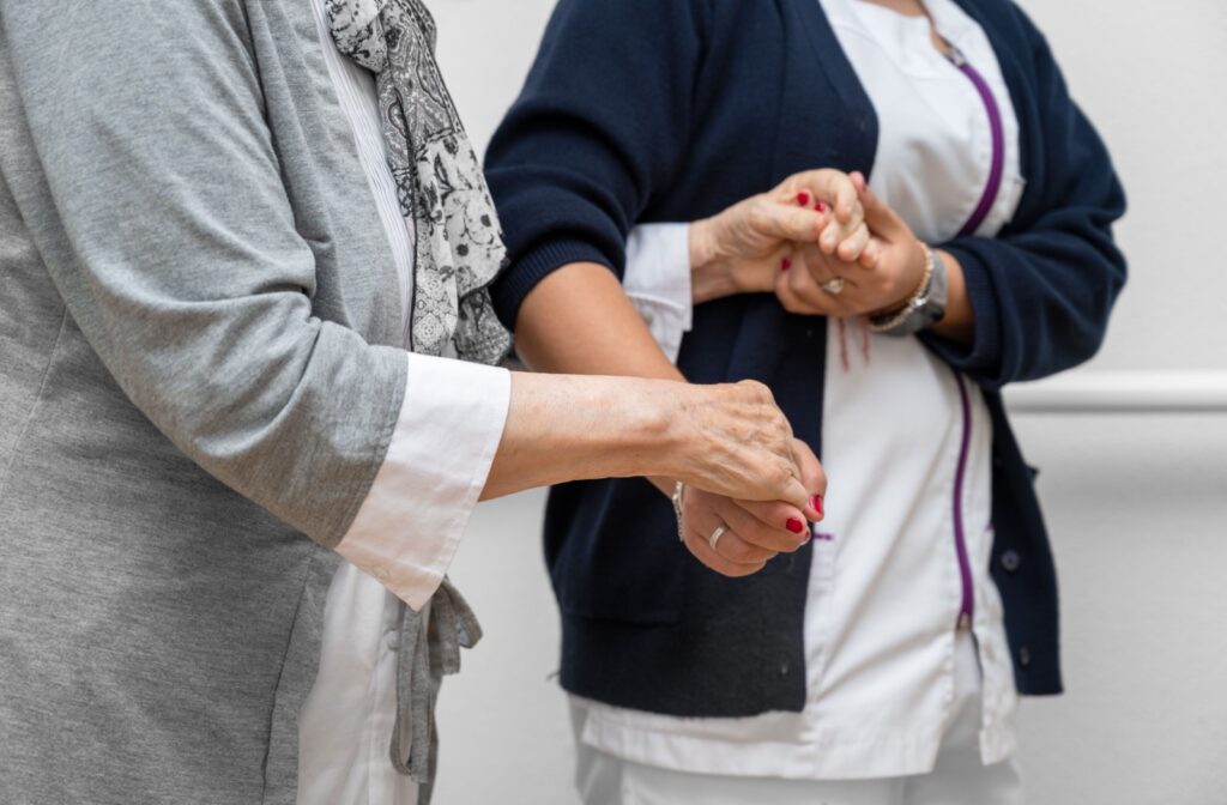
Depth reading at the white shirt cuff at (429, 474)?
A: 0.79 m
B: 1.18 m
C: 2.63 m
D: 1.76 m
B
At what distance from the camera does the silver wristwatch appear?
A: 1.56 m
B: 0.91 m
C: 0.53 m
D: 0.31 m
A
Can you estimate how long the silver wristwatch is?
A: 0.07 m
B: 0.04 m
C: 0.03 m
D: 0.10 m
A
